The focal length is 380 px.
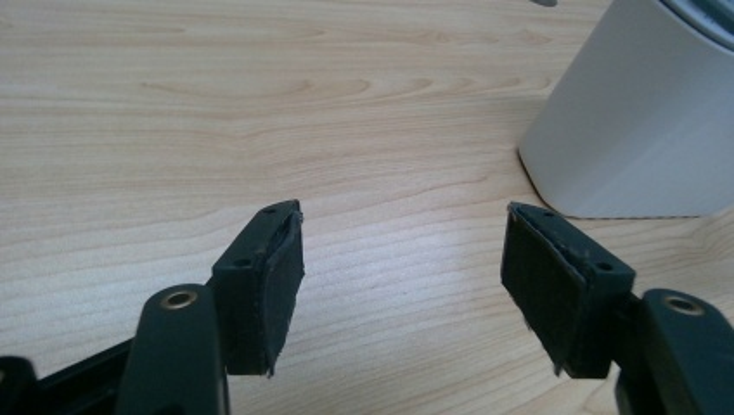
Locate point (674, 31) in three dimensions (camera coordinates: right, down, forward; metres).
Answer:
(0.122, -0.070, 0.149)

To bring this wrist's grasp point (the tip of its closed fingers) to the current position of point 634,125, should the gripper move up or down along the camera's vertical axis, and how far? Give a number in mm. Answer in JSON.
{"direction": "up", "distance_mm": 46}

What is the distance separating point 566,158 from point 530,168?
2.9 centimetres

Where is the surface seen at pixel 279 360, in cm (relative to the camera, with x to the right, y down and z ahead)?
(-3.5, 6.0, 14.8)

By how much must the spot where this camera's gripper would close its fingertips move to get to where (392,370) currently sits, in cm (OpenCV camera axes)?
(0.1, 6.0, 4.1)

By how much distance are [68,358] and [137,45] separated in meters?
0.192

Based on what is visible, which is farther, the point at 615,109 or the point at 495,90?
the point at 495,90

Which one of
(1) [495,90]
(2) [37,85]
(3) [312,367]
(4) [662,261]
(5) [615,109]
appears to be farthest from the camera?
(1) [495,90]

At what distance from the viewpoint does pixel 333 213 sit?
194 mm

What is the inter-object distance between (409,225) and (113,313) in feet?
0.448

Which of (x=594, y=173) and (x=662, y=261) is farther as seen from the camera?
(x=662, y=261)

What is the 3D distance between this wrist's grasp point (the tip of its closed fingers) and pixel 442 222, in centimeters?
9.8

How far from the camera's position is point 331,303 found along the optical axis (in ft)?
0.545

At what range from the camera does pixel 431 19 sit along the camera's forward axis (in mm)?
338

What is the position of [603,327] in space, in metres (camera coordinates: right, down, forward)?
(0.043, 0.022, 0.069)

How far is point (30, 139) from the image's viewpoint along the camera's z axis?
0.594 feet

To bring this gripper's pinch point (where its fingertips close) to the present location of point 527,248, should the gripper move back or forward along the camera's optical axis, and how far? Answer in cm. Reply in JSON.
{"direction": "back", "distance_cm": 2.6}

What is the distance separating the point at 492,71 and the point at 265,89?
186 mm

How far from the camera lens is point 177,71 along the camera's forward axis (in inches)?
9.08

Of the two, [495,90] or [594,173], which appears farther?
[495,90]

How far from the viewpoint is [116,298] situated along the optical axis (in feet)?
0.487

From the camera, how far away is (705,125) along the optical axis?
0.537 feet

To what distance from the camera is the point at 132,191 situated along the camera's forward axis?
17.7 centimetres

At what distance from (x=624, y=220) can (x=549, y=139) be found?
0.076 metres

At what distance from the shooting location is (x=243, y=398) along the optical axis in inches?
5.43

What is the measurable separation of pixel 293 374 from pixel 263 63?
0.653ft

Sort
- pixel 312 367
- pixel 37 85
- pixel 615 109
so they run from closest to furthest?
pixel 312 367, pixel 615 109, pixel 37 85
